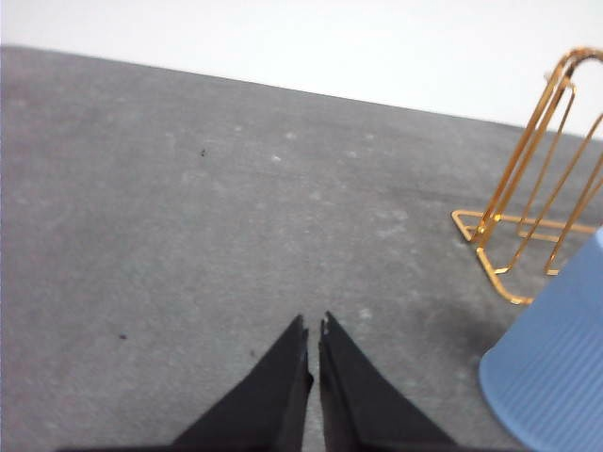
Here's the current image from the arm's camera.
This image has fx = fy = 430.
Question: Between pixel (228, 288) and pixel (267, 186), which is further from where the shot was taken?
a) pixel (228, 288)
b) pixel (267, 186)
Answer: b)

Question: How much more depth does pixel (130, 129) have than pixel (559, 376)?
a) 36.2 cm
b) 76.8 cm
c) 52.8 cm
d) 24.9 cm
Answer: d)

Question: Looking at this photo, what's the depth of pixel (63, 188)?
a) 35.2 cm
b) 16.3 cm
c) 76.0 cm
Answer: a)

Question: Work out how far pixel (498, 300) is from the camera's viewpoint.
a) 64.8 cm
b) 17.1 cm
c) 33.3 cm
Answer: c)

Question: Estimate the true distance between pixel (267, 186) and pixel (559, 376).
a) 28.5 cm
b) 13.4 cm
c) 19.5 cm
Answer: a)

